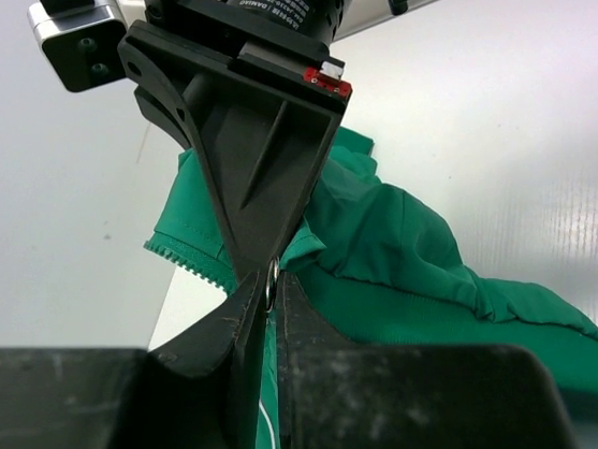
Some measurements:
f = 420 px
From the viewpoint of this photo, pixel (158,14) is 18 cm away.
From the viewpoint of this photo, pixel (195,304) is 65 cm away.
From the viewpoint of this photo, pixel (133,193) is 68 cm away.
